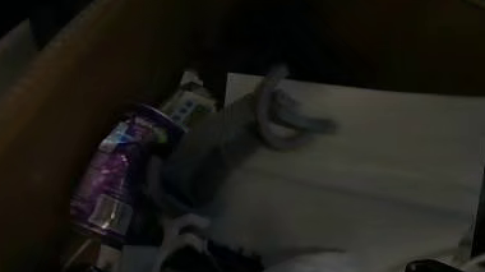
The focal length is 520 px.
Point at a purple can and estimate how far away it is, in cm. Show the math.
Location: (106, 198)
Endpoints: (90, 231), (157, 110)
Span in the image = √((157 - 90)² + (231 - 110)²) = 138 px
Physical span ≈ 9.8 cm
Depth = focal length × physical span / span in the image = 520 × 9.8 / 138 = 36.9 cm
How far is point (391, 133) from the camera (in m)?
0.391
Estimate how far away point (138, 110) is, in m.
0.371
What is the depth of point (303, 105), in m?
0.410
